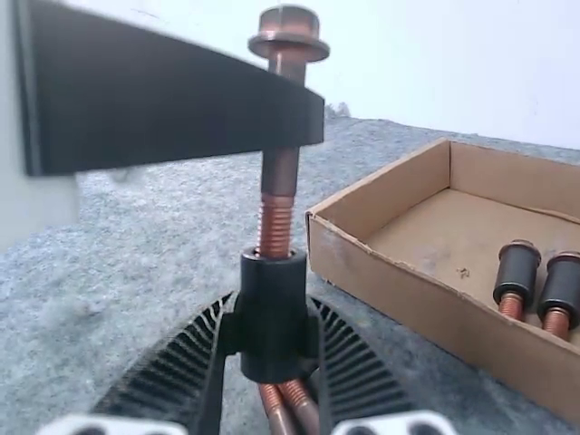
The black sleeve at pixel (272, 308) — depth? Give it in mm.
about 106 mm
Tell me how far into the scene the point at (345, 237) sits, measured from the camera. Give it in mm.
about 203 mm
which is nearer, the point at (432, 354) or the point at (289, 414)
the point at (289, 414)
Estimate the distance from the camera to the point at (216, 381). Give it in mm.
about 90 mm
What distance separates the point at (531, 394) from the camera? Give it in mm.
about 161 mm
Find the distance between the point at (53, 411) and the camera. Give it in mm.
about 176 mm
